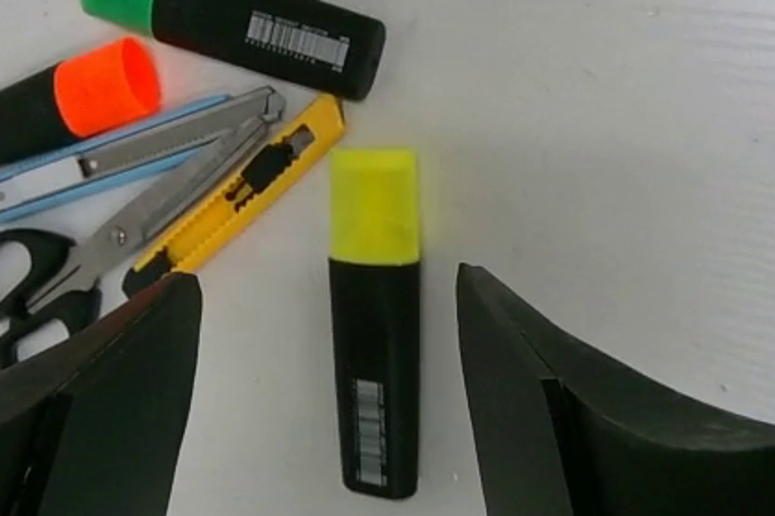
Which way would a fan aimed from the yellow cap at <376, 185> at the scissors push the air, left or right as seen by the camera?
Left

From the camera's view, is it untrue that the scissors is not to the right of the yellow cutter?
No

